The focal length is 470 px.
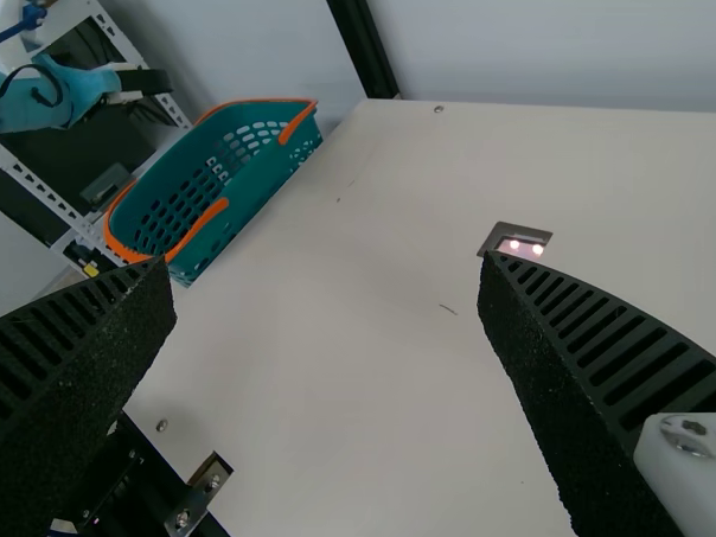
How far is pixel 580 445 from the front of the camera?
7.1cm

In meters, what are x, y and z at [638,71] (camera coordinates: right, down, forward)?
(0.328, -0.230, 0.542)

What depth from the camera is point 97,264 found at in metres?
1.362

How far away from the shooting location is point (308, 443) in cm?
43.2

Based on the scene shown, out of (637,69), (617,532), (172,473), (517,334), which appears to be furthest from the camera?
(637,69)

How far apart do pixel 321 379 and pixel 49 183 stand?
1002mm

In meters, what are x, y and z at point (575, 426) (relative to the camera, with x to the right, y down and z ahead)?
(0.034, 0.025, 0.072)

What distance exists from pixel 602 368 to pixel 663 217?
43.9 centimetres

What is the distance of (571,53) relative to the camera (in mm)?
576

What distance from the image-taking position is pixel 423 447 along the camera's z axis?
38.7 centimetres

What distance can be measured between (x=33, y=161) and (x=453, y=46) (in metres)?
0.981

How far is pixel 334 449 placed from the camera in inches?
16.44

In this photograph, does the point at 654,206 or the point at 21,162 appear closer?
the point at 654,206

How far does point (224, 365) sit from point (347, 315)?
0.159 metres

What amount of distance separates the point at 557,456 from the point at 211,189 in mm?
904

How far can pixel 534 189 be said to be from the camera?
1.699ft

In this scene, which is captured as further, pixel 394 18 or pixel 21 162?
pixel 21 162

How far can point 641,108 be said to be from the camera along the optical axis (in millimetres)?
565

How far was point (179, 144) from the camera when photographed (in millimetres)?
851

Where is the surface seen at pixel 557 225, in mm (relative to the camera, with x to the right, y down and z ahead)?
(203, -43, 473)

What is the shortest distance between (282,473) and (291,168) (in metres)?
0.474

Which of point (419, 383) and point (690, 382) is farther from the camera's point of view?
point (419, 383)

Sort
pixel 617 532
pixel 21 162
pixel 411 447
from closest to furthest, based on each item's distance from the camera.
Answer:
pixel 617 532 → pixel 411 447 → pixel 21 162
